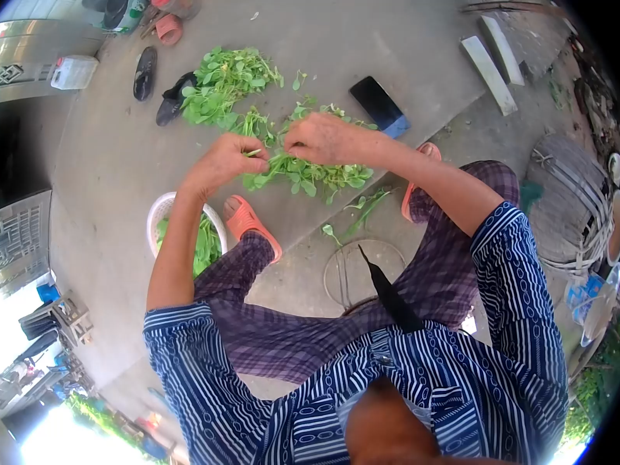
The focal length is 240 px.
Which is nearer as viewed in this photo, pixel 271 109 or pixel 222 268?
pixel 222 268

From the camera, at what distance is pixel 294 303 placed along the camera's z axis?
81.4cm

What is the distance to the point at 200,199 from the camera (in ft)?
0.876

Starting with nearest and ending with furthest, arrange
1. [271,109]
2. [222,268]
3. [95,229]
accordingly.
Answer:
[222,268] → [271,109] → [95,229]

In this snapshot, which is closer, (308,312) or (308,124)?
(308,124)

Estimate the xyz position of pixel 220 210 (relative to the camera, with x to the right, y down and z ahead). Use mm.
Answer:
(-255, -65, 648)

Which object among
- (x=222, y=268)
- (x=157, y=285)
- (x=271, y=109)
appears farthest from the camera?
(x=271, y=109)

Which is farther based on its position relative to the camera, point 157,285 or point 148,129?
point 148,129

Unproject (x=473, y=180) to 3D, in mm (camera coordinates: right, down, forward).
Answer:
(187, -59, 218)

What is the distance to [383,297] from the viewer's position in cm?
38.7

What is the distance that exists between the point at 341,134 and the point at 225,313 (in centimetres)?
31.1

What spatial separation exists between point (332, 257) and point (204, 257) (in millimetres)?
380

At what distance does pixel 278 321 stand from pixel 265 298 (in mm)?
455

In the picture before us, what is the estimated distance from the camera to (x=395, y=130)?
526 millimetres

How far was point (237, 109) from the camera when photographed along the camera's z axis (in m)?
0.574

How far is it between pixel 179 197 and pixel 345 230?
517 mm

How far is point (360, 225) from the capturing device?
27.15 inches

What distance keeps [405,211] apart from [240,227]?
463mm

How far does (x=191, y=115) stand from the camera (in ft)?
1.754

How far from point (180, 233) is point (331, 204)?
42.9cm

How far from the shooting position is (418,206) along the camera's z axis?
549 millimetres

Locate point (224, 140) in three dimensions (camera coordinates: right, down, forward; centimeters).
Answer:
(-10.4, -11.7, 26.8)

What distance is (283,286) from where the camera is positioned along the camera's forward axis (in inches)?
31.04
